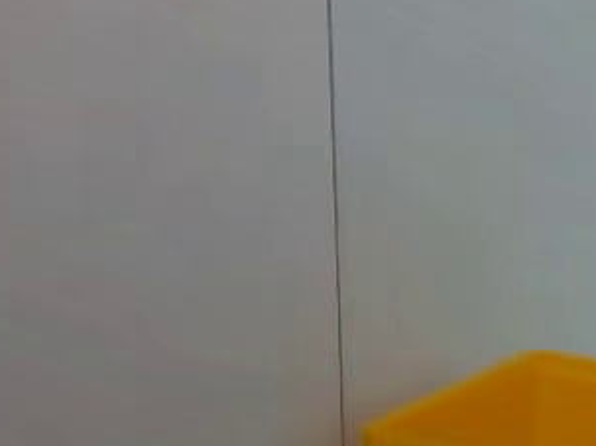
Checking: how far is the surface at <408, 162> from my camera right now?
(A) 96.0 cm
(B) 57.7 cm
(B) 57.7 cm
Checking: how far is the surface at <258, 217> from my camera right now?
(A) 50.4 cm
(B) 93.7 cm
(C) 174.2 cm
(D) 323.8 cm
(A) 50.4 cm
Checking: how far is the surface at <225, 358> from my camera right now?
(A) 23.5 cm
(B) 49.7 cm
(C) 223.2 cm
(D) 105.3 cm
(B) 49.7 cm
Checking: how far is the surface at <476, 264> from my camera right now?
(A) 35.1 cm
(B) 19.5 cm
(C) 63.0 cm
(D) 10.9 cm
(C) 63.0 cm
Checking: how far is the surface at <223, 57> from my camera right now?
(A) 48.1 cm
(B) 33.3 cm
(A) 48.1 cm
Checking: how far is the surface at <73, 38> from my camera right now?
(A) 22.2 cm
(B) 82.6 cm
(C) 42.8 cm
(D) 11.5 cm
(C) 42.8 cm
